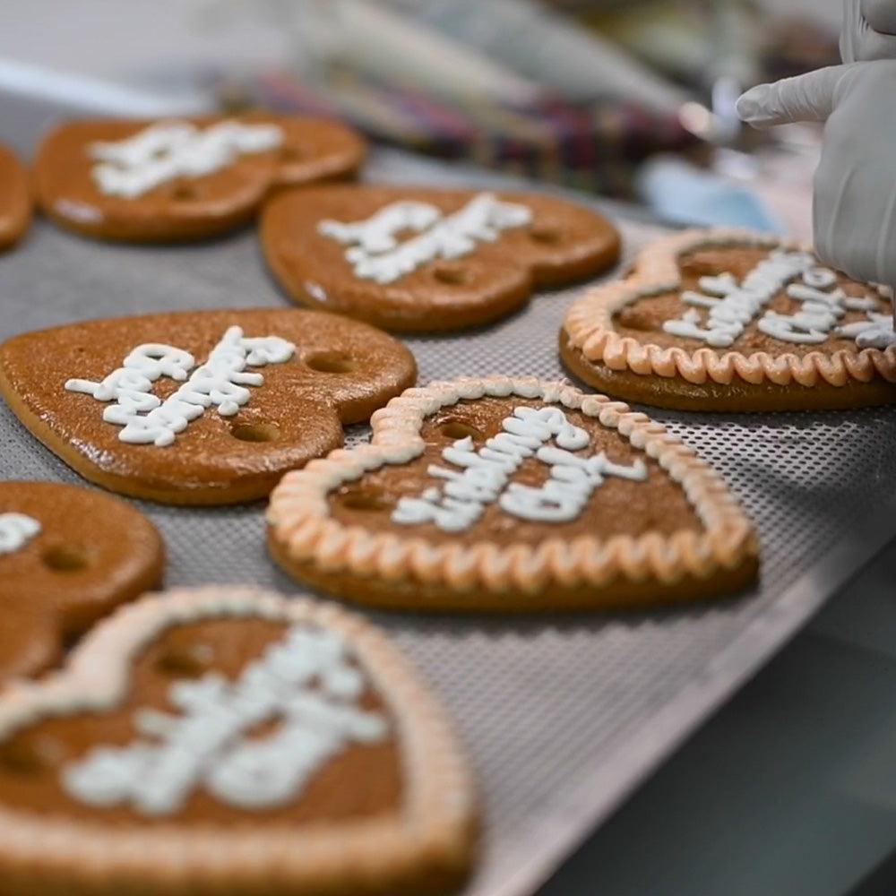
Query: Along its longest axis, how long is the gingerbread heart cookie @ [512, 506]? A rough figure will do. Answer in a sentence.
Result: The actual length of the gingerbread heart cookie @ [512, 506] is close to 0.13 meters.
